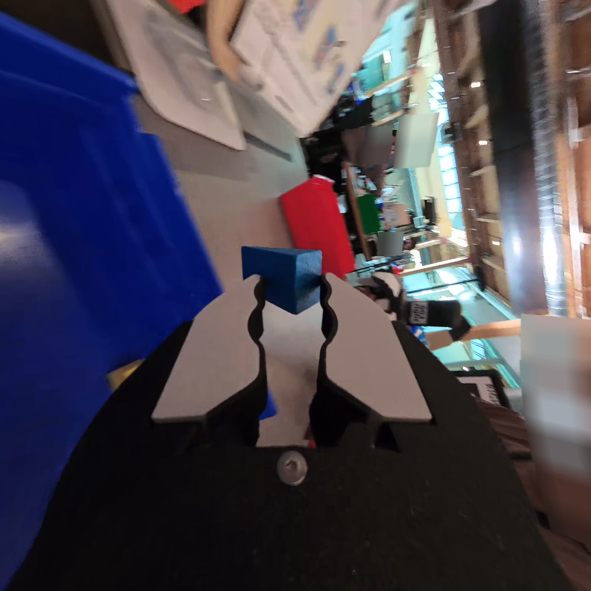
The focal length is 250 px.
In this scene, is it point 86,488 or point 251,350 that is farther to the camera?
point 251,350

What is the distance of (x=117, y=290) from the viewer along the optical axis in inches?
8.63

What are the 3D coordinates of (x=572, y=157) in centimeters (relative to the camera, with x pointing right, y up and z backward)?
(314.4, 156.7, -280.9)

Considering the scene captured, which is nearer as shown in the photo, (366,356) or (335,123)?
(366,356)

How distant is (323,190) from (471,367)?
5.507 m

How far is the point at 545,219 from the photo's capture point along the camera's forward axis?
10.145 feet

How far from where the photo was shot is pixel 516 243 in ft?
12.366

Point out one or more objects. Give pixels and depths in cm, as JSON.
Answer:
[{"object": "large blue plastic bin", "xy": [79, 224], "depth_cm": 20.3}, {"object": "blue rectangular wooden block", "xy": [284, 278], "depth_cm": 12.6}]

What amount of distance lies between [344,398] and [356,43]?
53.5 centimetres

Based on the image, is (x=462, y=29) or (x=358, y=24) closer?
(x=358, y=24)

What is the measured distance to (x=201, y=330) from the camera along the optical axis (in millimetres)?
88

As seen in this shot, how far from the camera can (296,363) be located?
1.685 feet

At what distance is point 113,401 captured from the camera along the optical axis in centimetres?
6.5

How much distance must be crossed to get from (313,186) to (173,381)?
0.574 metres

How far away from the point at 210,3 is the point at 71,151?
161 mm

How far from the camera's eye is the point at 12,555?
14.1 centimetres

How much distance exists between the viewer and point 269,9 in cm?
23.5

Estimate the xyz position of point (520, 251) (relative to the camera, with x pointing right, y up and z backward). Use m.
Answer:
(3.418, 0.676, -3.769)
